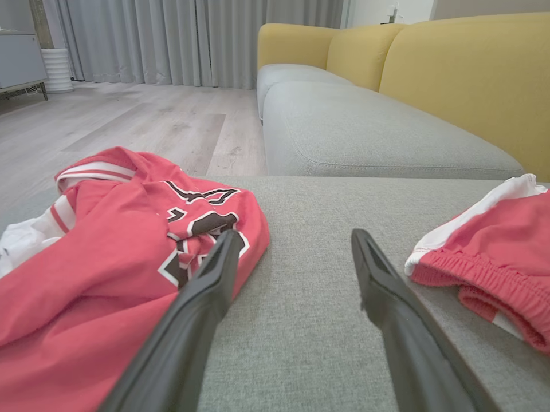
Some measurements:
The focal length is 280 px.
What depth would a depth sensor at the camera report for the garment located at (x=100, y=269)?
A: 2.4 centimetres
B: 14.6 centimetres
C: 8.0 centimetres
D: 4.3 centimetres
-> B
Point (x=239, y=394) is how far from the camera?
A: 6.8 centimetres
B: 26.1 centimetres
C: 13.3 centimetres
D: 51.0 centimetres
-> C
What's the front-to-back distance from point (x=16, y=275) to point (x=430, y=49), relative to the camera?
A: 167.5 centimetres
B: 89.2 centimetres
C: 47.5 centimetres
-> B
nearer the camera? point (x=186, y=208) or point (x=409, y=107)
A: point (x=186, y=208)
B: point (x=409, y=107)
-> A
